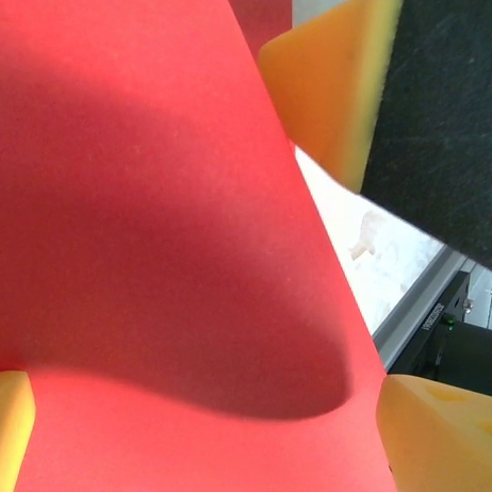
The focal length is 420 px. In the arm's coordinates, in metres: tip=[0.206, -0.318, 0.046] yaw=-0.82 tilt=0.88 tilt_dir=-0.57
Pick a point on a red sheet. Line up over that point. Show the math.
Red sheet: pixel (96, 223)
Going straight down, the gripper lands at: (177, 378)
Offset right in the image: about -0.013 m
Offset up in the image: about 0.038 m
Image right, in the arm's axes = (cos(yaw), sin(yaw)) = (cos(-0.82), sin(-0.82)) = (0.682, -0.731)
Image up, in the arm's axes = (-sin(yaw), cos(yaw)) = (0.731, 0.682)
Move = offset right * image right + offset up * image up = -0.013 * (0.682, -0.731) + 0.038 * (0.731, 0.682) = (0.019, 0.035) m
Goal = tip + move = (0.206, -0.318) + (0.019, 0.035) = (0.225, -0.283) m
Length of the move = sqrt(0.019^2 + 0.035^2) = 0.040 m
Lined up to begin with (within 0.02 m)? 0.040 >= 0.02, so no
